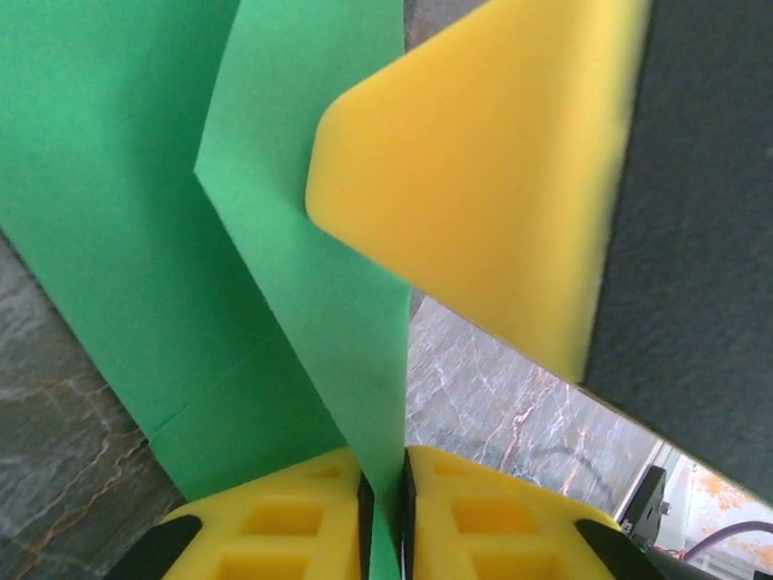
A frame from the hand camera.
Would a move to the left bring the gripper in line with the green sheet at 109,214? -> Yes.
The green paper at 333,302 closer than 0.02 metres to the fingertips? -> No.
